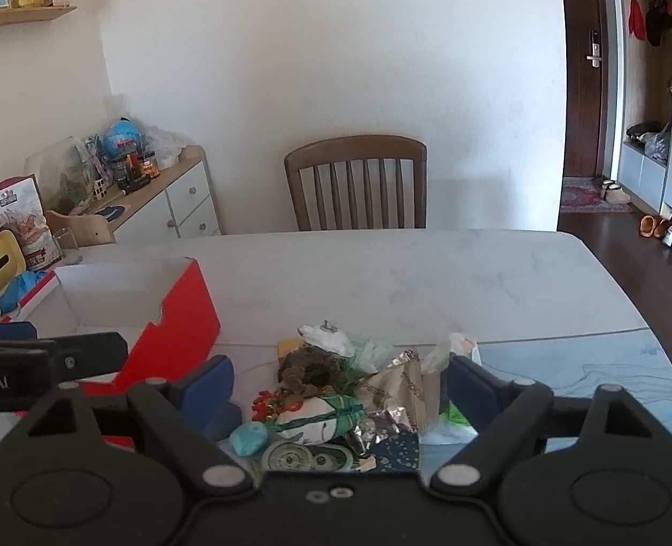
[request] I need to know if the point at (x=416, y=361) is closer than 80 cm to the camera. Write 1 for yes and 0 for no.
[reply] 1
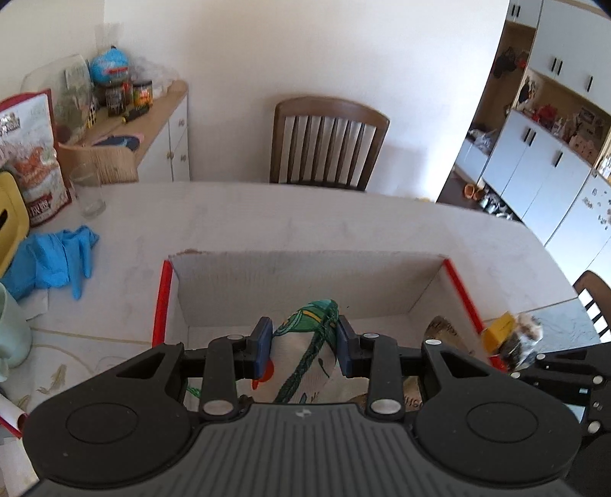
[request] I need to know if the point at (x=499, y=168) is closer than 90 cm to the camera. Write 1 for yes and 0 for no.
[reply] 0
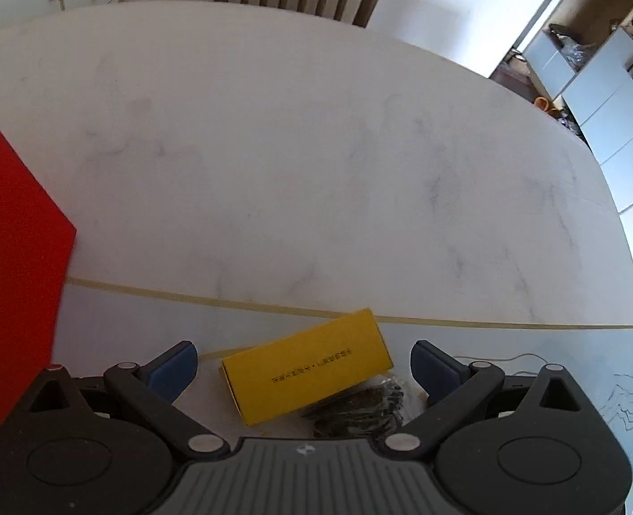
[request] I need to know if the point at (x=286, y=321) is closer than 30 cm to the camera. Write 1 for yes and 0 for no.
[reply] 1
